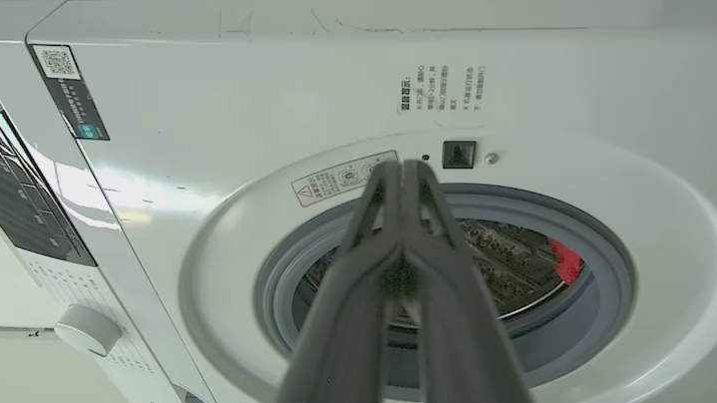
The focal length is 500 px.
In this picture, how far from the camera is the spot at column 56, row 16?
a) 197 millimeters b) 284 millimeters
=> b
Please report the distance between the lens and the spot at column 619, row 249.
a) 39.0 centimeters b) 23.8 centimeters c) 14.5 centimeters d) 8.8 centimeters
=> a
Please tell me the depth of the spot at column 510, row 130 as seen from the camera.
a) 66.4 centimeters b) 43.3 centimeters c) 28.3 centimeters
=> c
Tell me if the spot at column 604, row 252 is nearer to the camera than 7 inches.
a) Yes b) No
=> b
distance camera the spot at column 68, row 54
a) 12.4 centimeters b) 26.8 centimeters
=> b
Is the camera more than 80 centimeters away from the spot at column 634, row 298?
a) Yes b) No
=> b
